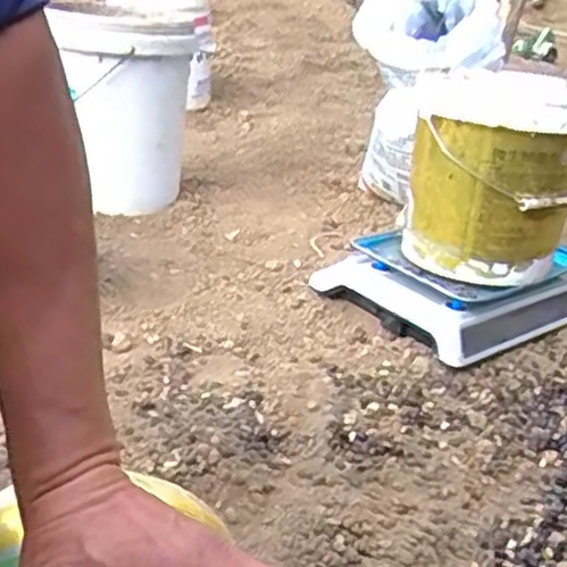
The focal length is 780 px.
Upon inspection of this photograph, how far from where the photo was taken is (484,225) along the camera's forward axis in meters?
1.133

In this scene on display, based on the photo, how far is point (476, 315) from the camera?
112.8 centimetres

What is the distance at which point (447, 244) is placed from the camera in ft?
3.871

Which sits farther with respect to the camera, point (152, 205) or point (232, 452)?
point (152, 205)

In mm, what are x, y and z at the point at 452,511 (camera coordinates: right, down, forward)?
(188, 253, 844)

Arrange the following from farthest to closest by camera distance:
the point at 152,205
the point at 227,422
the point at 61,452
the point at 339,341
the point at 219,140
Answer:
the point at 219,140 > the point at 152,205 > the point at 339,341 > the point at 227,422 > the point at 61,452

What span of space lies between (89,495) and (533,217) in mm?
872

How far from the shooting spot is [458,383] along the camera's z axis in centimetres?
110.4

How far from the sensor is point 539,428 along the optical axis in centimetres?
101.0

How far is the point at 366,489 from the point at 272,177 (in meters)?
1.199

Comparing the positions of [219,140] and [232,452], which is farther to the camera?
[219,140]

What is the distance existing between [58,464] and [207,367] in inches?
27.75

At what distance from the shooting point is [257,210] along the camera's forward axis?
1.726 metres

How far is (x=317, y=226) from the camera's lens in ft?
5.639

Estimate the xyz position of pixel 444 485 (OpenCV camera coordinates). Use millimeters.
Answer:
(189, 237, 893)

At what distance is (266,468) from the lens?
0.851 m

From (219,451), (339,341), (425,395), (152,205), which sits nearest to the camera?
(219,451)

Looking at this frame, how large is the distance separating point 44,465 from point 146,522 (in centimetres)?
5.8

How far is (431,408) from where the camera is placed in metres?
1.047

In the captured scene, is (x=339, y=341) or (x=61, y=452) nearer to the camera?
(x=61, y=452)

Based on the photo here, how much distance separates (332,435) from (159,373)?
0.257 meters

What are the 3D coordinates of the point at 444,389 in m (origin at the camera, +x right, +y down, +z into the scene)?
(0.228, 0.150, 1.087)

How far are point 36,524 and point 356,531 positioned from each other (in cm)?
46.7
